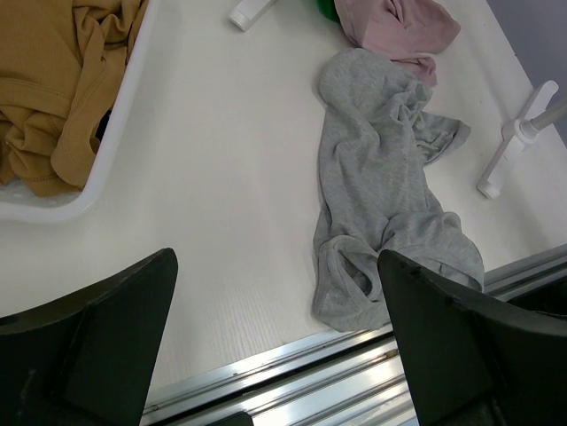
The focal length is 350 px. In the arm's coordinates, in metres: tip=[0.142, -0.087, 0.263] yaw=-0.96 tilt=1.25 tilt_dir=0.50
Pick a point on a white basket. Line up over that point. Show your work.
White basket: pixel (20, 206)
Going straight down, the gripper lands at: (210, 313)
Error right in the picture ≈ -0.164 m
Error up in the picture ≈ 0.064 m
Picture right, in the arm's axes = (cos(yaw), sin(yaw)) = (cos(-0.96), sin(-0.96)) = (0.574, -0.819)
Picture up, in the arm's axes = (-sin(yaw), cos(yaw)) = (0.819, 0.574)
Move = error right × picture right + error up × picture up = -0.164 × (0.574, -0.819) + 0.064 × (0.819, 0.574) = (-0.042, 0.171) m
Target = tip + move = (0.142, -0.087) + (-0.042, 0.171) = (0.100, 0.084) m
Length of the move = √((-0.042)² + 0.171²) = 0.176 m
Lined up before the move (within 0.02 m)? 0.176 ≥ 0.02, so no
